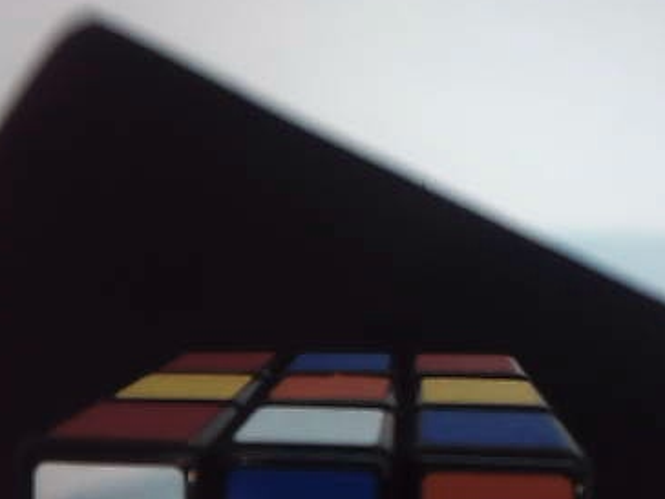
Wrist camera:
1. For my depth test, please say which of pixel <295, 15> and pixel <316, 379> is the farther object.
Pixel <295, 15>.
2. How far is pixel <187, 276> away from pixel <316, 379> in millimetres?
188 mm.
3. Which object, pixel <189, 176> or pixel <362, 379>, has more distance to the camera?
Pixel <189, 176>.
